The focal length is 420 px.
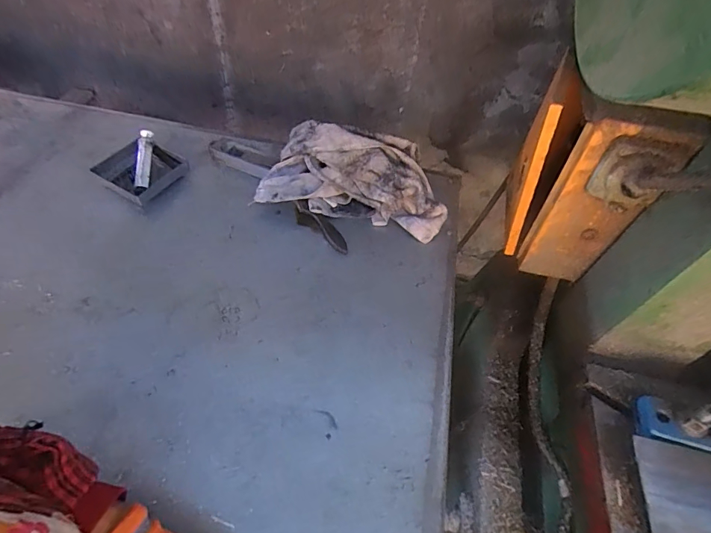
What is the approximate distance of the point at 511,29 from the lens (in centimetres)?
107.5

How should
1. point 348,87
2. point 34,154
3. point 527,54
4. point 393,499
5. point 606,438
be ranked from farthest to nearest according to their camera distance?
point 348,87, point 527,54, point 34,154, point 606,438, point 393,499

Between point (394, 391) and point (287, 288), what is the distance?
19.9cm

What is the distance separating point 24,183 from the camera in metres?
0.649

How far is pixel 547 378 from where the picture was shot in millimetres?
719

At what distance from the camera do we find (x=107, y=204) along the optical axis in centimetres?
64.3

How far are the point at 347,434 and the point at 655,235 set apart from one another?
44.7 cm

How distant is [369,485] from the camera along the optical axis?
43.6cm

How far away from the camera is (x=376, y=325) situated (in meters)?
0.557

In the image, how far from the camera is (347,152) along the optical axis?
0.629 meters

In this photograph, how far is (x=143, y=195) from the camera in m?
0.647

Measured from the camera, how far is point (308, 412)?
479mm

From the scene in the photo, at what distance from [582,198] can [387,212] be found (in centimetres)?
27.2

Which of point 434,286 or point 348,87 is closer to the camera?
point 434,286

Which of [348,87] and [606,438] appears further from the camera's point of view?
[348,87]

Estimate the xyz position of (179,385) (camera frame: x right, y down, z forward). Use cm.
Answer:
(-20.7, 14.0, 49.4)

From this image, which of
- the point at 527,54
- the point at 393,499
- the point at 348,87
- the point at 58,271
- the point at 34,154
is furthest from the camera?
the point at 348,87

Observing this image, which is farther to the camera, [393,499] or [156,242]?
[156,242]

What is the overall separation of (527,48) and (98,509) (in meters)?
1.272

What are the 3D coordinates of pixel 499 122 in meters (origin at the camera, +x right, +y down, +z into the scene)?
(0.434, -0.434, 1.262)

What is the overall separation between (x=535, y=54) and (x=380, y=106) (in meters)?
0.459

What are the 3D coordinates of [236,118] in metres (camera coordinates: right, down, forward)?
(-0.431, -0.536, 1.512)

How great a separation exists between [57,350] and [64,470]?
0.232 metres
